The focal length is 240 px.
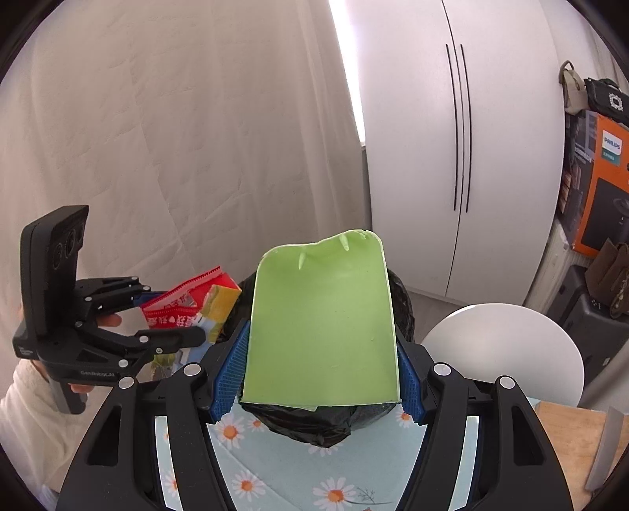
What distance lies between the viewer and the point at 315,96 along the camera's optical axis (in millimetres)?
736

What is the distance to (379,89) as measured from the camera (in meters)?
0.88

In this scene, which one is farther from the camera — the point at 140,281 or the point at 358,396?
the point at 140,281

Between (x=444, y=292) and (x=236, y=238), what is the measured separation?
3.989 ft

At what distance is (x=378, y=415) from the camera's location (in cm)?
22.7

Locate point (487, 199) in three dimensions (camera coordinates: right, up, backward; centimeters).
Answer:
(79.2, 28.1, -86.5)

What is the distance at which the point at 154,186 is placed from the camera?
44.7cm

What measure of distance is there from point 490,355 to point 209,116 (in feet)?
2.71

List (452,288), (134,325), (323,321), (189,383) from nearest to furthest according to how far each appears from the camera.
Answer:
(189,383) → (323,321) → (134,325) → (452,288)

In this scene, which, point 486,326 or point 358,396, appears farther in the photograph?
point 486,326

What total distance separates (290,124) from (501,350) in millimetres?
845

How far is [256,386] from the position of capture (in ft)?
0.32

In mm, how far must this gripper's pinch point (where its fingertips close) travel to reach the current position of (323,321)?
20

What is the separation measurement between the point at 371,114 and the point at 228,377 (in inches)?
48.04

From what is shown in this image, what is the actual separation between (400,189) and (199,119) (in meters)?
0.98

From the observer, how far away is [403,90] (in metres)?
0.82

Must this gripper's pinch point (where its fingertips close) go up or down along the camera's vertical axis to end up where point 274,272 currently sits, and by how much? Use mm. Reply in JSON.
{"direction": "up", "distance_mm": 31}

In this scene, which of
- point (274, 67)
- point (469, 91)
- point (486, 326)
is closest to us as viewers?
point (486, 326)

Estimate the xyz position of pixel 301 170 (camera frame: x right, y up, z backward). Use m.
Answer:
(-0.042, 0.320, -0.810)

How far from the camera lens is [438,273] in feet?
4.14

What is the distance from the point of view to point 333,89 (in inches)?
32.99

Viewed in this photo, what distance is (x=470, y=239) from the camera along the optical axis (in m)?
1.03

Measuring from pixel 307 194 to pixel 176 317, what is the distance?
747 mm

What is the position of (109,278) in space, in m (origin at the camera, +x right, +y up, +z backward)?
(-0.205, -0.018, -0.179)

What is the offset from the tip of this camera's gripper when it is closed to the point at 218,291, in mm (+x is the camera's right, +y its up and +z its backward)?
(-68, 15, -33)

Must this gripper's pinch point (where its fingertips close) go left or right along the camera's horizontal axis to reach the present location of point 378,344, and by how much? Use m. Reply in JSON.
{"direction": "right", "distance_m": 0.026}

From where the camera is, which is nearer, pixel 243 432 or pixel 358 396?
pixel 358 396
